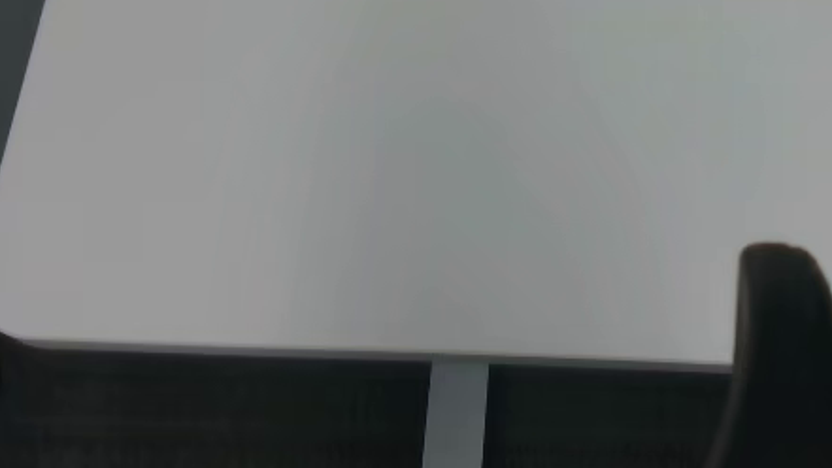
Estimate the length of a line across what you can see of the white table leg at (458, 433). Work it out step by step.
Real size ≈ 6.5 cm
Edge pixels: (426, 431), (484, 435)
Size in the image = √((484 − 426)² + (435 − 431)²) = 58 px
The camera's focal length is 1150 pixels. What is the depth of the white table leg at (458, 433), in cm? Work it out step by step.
Depth = focal length × real size / size in the image = 1150 × 6.5 / 58 = 128.9 cm
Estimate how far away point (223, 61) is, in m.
0.54
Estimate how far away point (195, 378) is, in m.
1.34
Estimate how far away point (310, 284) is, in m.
0.50
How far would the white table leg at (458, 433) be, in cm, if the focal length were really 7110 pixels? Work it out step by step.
Depth = focal length × real size / size in the image = 7110 × 6.5 / 58 = 796.8 cm
